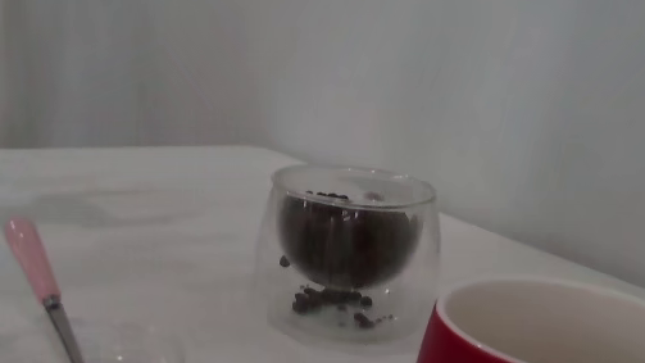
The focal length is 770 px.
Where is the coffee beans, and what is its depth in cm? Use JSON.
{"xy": [349, 236], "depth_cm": 37.7}
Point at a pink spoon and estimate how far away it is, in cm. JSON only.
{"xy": [59, 325], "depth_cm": 33.7}
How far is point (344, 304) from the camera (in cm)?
39.3
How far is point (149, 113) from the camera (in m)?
1.013
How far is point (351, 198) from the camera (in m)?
0.418
